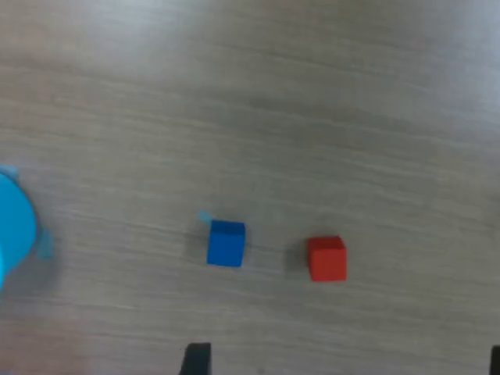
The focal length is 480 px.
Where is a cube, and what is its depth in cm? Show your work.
Position in the image: (226, 244)
Edge pixels: (223, 266), (229, 222)
Apparent size = √((229 − 223)² + (266 − 222)²) = 44 px
Physical size ≈ 3.4 cm
Distance = focal length × physical size / apparent size = 480 × 3.4 / 44 = 37.1 cm
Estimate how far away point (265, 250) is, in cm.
37.2
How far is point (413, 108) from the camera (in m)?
0.346
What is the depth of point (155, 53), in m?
0.333
